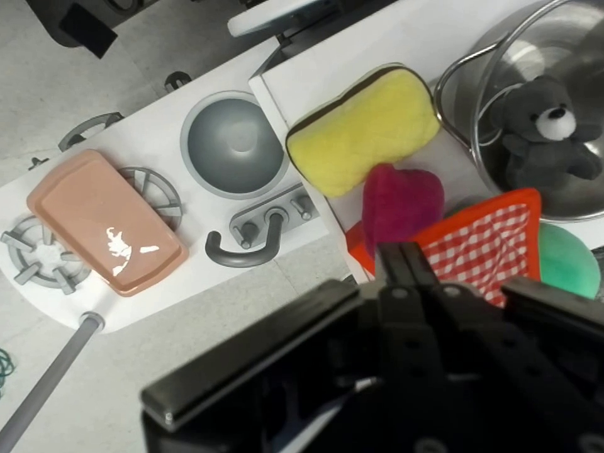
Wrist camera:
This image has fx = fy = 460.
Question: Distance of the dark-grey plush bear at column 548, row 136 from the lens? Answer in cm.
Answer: About 25.1 centimeters.

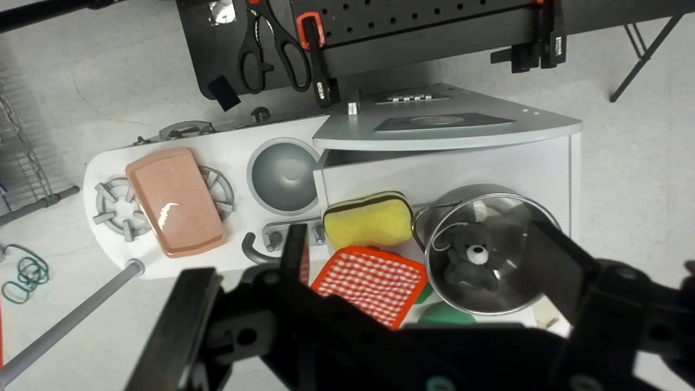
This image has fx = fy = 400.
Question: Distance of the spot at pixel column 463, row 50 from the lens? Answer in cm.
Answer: About 48.1 centimeters.

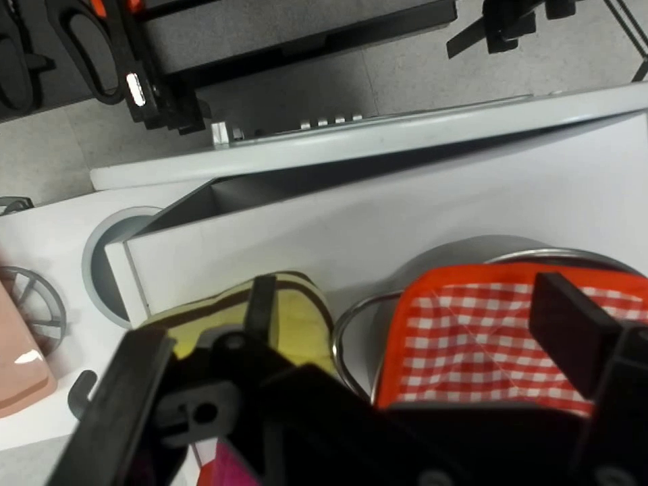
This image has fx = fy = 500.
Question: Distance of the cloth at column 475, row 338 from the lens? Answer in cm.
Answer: About 17.4 centimeters.

